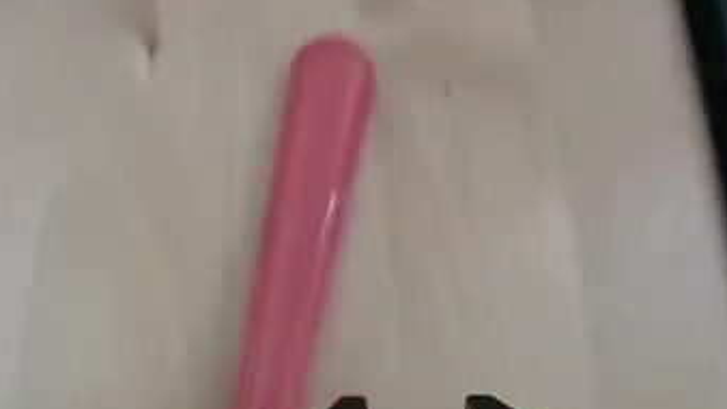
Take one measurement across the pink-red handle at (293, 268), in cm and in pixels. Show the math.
True span ~ 1.8 cm
Edge pixels: (256, 262), (334, 276)
Span in the image = sqrt((334 - 256)**2 + (276 - 262)**2) = 79 px
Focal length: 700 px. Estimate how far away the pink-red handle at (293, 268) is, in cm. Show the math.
Distance = focal length * true span / span in the image = 700 * 1.8 / 79 = 15.9 cm
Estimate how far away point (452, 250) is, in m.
0.170
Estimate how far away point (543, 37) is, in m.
0.186
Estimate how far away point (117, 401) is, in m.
0.146
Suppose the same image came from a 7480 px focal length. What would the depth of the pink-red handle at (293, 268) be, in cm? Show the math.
Distance = focal length * true span / span in the image = 7480 * 1.8 / 79 = 170.4 cm
